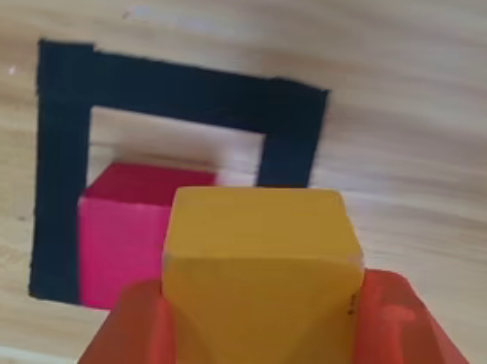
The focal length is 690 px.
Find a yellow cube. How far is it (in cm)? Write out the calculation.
Location: (262, 262)
Opposite edges: (171, 305), (354, 305)
Span in pixels = 354 - 171 = 183 px
True span ≈ 3.6 cm
Depth = focal length · true span / span in pixels = 690 · 3.6 / 183 = 13.6 cm
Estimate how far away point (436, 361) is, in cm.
11.2
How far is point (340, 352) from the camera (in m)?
0.142
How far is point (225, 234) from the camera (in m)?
0.141
